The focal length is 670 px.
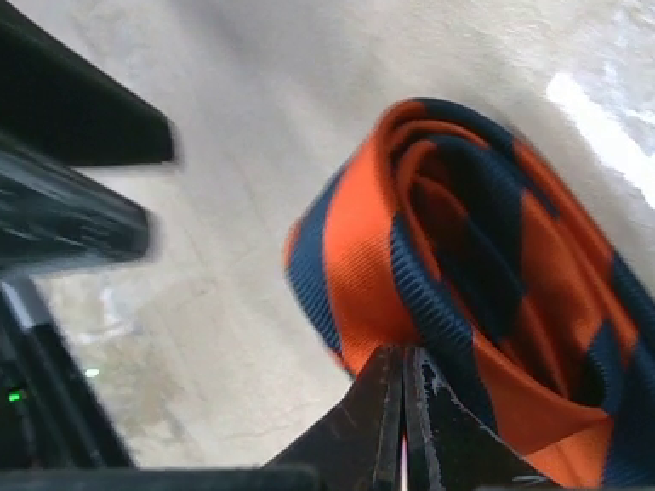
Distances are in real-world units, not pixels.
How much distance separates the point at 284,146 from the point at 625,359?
0.128m

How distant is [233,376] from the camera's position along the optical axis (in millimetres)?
270

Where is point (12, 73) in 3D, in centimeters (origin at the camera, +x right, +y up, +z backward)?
(-7.4, 4.1, -17.0)

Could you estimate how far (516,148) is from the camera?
5.99 inches

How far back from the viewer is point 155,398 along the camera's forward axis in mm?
323

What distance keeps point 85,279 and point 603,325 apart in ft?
0.926

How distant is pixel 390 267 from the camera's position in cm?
13.2

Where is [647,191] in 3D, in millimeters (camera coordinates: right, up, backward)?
(68, 12, -137)

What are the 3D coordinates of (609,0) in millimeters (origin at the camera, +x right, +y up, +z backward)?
(59, 52, -136)

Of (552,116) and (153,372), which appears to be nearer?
(552,116)

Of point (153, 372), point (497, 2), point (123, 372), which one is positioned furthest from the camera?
point (123, 372)

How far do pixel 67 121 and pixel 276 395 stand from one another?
12.2cm

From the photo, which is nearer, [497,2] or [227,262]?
[497,2]

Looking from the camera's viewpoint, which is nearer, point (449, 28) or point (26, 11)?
point (449, 28)

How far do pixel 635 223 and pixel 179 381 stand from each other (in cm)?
21.9

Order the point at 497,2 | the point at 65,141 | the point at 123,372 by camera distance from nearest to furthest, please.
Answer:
the point at 497,2 < the point at 65,141 < the point at 123,372

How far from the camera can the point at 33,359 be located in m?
0.404

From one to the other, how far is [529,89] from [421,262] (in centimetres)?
5.5

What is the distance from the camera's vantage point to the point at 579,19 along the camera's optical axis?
142 mm

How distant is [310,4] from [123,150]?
69 mm

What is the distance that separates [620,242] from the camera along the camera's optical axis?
14.3 cm

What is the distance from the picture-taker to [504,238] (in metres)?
0.148

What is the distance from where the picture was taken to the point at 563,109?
148mm
